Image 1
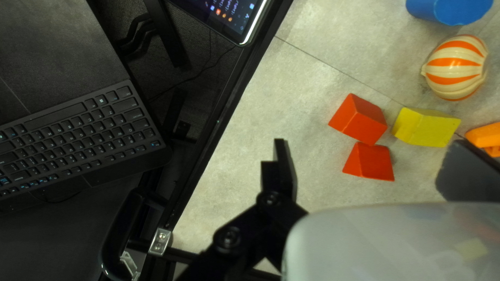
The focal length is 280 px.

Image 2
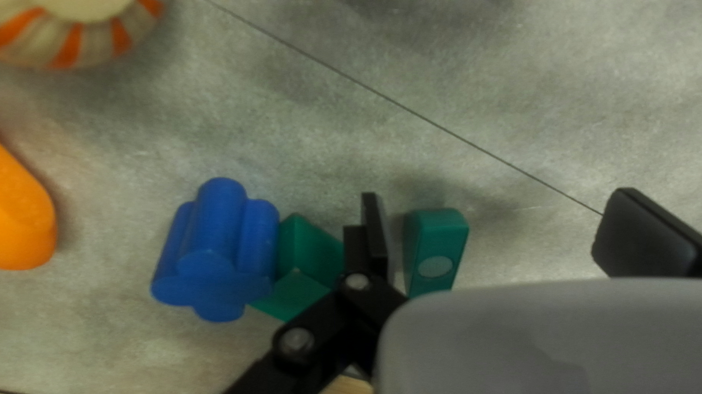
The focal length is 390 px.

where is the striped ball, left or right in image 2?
left
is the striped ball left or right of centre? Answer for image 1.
right
